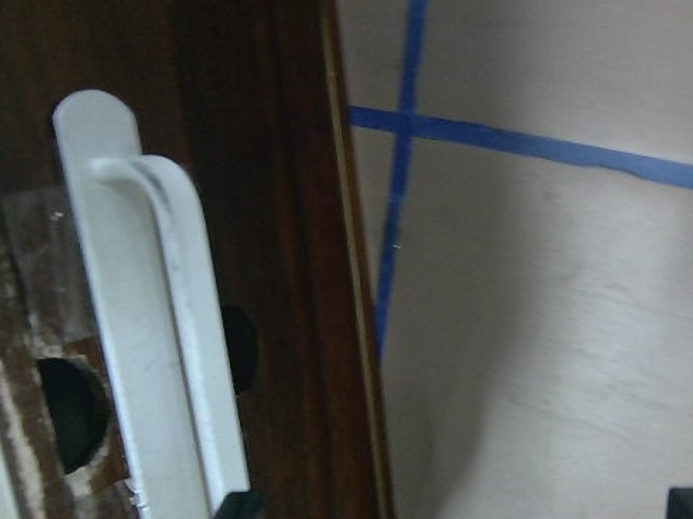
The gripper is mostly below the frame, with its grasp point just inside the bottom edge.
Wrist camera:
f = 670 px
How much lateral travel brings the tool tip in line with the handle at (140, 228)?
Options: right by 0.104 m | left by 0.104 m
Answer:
left by 0.104 m
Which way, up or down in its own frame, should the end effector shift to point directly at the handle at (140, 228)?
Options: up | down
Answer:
up
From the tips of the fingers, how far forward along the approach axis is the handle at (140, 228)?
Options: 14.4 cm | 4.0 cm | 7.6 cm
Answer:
7.6 cm
